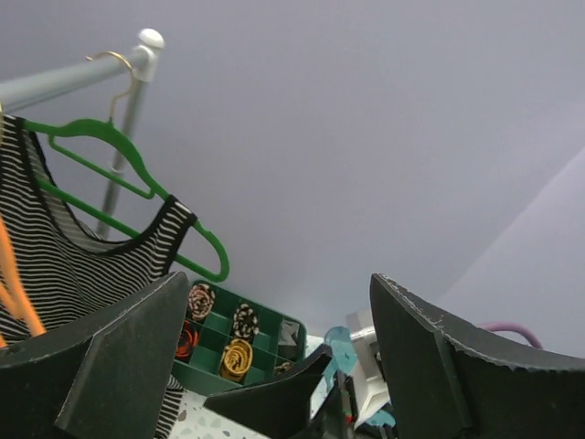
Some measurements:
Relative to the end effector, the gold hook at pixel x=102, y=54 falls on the left.
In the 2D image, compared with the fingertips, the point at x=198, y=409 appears lower.
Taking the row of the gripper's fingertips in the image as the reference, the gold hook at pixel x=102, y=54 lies above it.
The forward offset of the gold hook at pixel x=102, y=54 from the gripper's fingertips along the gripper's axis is 31.3cm.
